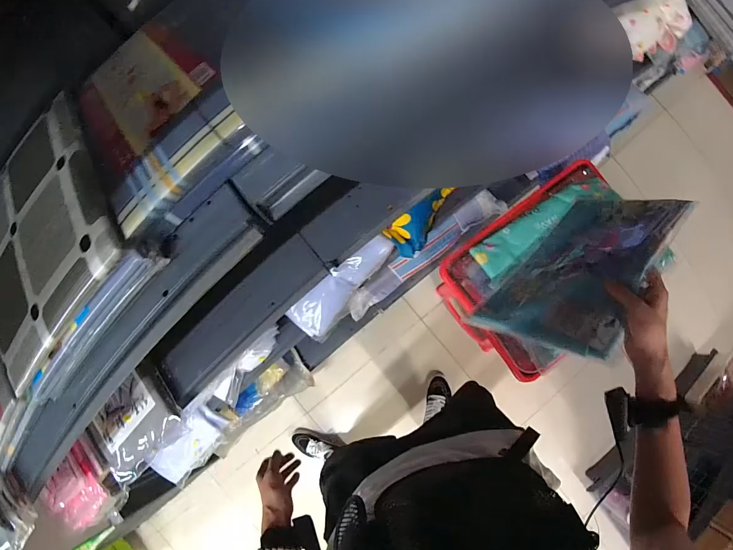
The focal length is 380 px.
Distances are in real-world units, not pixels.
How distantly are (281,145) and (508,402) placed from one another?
49.99 inches

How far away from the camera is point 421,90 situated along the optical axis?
354mm

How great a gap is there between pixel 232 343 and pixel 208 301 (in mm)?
93

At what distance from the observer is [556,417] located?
1.325 metres

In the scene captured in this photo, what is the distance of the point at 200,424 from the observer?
0.976 meters

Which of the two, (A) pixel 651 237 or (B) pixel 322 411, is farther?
(B) pixel 322 411

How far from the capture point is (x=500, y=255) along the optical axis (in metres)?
0.737

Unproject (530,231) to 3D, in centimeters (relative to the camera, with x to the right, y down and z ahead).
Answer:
(33.8, -9.7, 73.7)

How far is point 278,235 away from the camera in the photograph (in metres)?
0.666

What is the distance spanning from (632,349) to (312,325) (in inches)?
28.56

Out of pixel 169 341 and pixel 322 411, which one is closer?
pixel 169 341

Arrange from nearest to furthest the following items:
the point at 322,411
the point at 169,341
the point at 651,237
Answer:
the point at 651,237 → the point at 169,341 → the point at 322,411

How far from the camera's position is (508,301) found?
58.4 centimetres

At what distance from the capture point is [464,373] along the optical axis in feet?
4.520

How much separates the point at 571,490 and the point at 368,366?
0.934 metres

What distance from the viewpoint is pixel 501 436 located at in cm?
49.9

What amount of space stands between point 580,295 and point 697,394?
1.196m

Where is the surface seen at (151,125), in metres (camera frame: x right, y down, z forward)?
(-0.214, -0.152, 0.313)

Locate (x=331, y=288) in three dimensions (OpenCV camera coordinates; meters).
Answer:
(-0.085, 0.031, 0.933)

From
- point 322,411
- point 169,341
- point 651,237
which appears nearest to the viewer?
point 651,237

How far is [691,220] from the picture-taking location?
1347 millimetres

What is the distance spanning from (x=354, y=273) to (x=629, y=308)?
652 millimetres

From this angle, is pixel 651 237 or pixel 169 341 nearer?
pixel 651 237
